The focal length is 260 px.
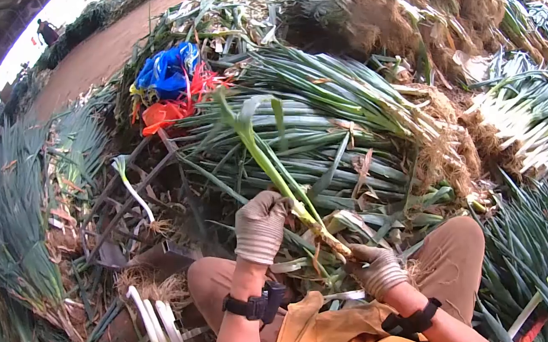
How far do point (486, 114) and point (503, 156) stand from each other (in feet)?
0.745

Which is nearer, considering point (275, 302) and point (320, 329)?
point (275, 302)

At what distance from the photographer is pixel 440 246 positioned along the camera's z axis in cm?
45.9

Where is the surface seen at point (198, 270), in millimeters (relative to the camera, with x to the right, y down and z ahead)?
(-171, 207, 517)

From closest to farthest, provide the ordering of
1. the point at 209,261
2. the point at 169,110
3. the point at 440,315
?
the point at 440,315, the point at 209,261, the point at 169,110

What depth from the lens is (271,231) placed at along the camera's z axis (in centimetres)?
35.6

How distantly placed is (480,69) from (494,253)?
1.260 metres

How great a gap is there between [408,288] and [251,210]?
265 mm

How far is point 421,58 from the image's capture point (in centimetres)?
111.7

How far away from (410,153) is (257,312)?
68.5cm

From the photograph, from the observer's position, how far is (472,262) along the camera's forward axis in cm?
39.5

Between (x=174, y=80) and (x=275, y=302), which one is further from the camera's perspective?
(x=174, y=80)

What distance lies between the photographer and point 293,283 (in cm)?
85.2

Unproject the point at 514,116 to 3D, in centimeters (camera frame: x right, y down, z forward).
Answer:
(114.4, -30.6, 84.1)

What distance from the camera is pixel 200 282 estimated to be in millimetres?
502

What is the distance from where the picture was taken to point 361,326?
0.372 m

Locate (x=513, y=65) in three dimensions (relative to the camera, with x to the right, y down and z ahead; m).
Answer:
(1.413, -0.715, 0.991)

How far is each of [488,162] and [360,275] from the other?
98.4 centimetres

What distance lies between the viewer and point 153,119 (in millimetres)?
1107

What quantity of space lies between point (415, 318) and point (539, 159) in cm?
108.8

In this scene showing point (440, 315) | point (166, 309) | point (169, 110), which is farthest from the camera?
point (169, 110)

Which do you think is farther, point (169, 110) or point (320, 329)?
point (169, 110)

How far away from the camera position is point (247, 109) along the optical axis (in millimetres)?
362
